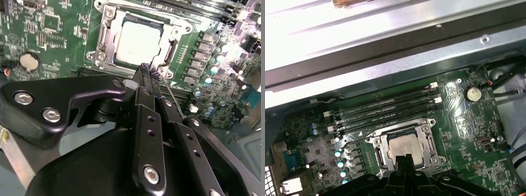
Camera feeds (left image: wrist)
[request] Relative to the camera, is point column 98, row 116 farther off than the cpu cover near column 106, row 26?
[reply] no
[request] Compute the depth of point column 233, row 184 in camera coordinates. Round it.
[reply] 9 centimeters
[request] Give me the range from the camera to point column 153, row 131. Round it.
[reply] 8 centimeters
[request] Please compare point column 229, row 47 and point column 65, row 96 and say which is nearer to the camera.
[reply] point column 65, row 96
